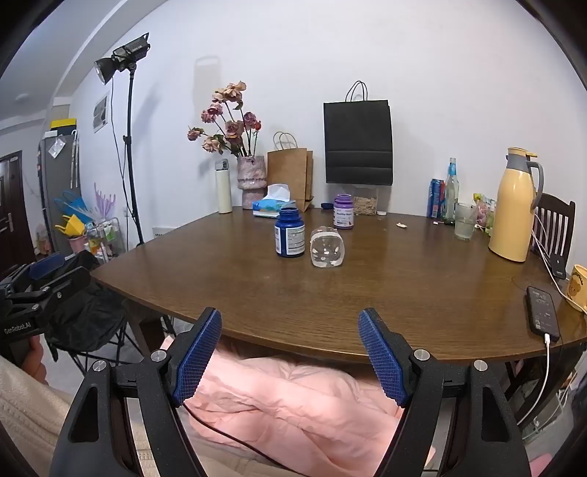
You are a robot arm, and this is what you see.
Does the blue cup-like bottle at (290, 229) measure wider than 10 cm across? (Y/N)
N

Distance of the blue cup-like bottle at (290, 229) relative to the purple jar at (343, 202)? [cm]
It comes to 26.2 cm.

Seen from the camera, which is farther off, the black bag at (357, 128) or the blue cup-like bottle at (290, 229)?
The black bag lies farther out.

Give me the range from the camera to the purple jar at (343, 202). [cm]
It's roughly 64.2 cm from the lens.

